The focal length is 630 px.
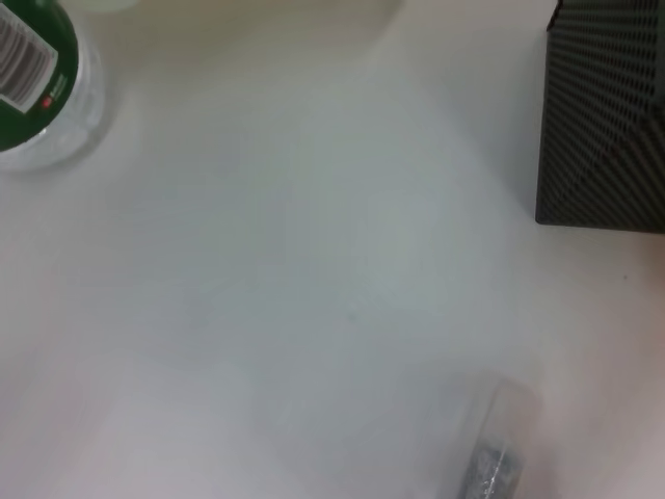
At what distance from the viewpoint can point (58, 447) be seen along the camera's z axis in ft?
0.67

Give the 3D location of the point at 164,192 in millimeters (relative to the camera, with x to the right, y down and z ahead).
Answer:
(-60, -20, 216)

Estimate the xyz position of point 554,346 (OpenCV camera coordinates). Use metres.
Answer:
(0.067, 0.030, 0.199)

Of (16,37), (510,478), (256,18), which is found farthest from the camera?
(256,18)

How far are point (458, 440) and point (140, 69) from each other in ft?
0.54

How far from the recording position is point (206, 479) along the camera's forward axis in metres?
0.20

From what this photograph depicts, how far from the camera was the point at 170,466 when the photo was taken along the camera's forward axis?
20.2 cm

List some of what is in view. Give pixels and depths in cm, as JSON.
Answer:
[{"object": "knife", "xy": [497, 449], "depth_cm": 19.5}]

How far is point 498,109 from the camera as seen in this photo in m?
0.21

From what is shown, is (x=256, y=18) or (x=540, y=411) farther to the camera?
(x=256, y=18)

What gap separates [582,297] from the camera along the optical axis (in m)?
0.20

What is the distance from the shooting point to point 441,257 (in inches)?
8.11

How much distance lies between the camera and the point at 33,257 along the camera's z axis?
216 mm

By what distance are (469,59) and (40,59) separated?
134mm

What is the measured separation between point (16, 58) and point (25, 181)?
6.7 centimetres

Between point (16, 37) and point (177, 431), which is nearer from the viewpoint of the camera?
point (16, 37)

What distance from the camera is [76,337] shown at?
0.690ft

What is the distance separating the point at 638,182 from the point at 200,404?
14.4 centimetres
